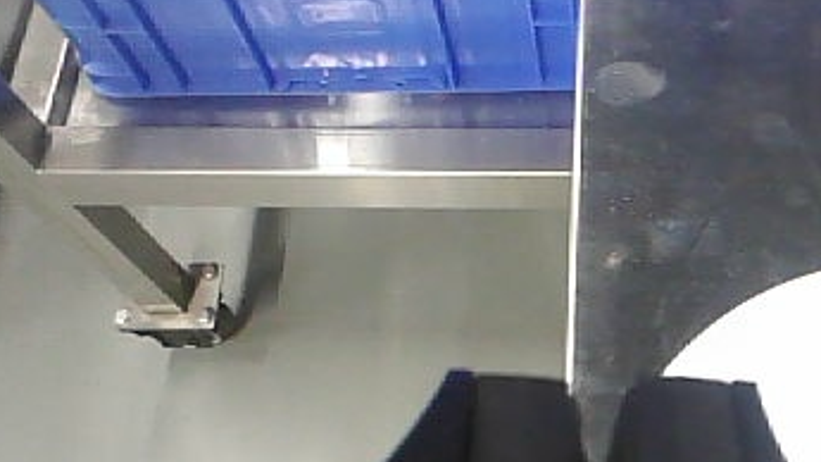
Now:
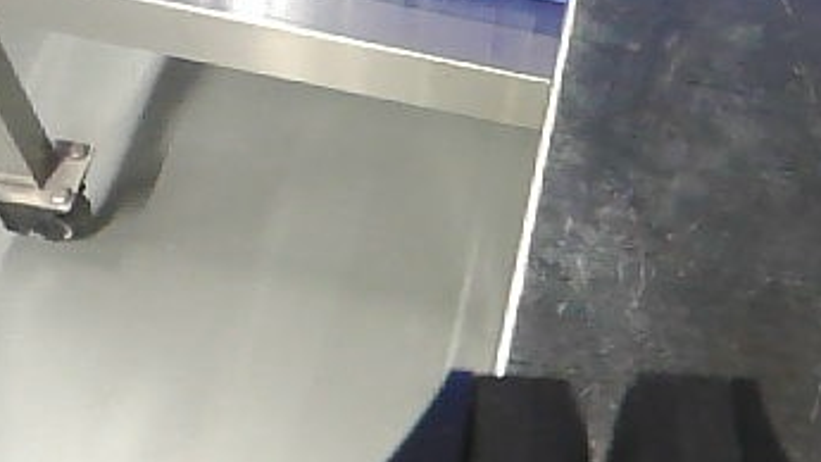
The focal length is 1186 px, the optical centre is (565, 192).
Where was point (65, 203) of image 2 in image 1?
[209, 321]
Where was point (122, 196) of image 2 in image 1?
[255, 293]
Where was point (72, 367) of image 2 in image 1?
[245, 459]
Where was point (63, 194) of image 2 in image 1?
[205, 313]
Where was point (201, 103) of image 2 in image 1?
hidden
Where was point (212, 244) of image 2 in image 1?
[343, 321]
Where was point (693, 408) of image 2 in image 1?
on the gripper
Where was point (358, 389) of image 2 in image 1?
hidden
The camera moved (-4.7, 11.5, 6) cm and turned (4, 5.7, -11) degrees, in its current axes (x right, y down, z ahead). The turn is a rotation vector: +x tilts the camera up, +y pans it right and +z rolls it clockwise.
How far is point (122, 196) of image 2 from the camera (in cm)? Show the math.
Match in image 1: (255, 293)
Lens distortion: small
Without the rotation = (255, 293) rotated by (-4, -5.7, 11) degrees = (101, 306)
Parallax in y = 306 - 196 = 110 px
Pixels from centre = 306 - 192 = 114 px
Depth = (focal length × move down - pixels from centre × move ahead) / parallax = (1186 × 11.5 - 114 × 6) / 110 = (13639 - 684) / 110 = 12955 / 110 = 117.8 cm
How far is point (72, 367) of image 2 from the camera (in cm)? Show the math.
Match in image 1: (245, 459)
Lens distortion: small
Without the rotation = (245, 459) rotated by (-4, -5.7, 11) degrees = (52, 476)
Parallax in y = 476 - 367 = 109 px
Pixels from centre = 476 - 192 = 284 px
Depth = (focal length × move down - pixels from centre × move ahead) / parallax = (1186 × 11.5 - 284 × 6) / 109 = (13639 - 1704) / 109 = 11935 / 109 = 109.5 cm
